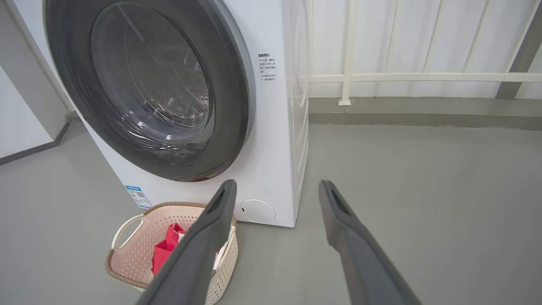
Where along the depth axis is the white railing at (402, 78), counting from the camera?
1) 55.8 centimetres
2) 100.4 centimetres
2
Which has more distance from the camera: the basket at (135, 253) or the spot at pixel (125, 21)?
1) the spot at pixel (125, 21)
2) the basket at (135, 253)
2
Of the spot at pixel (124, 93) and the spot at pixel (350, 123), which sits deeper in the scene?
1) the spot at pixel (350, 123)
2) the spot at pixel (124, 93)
1
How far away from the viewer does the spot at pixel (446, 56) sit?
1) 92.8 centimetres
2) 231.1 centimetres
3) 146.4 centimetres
1
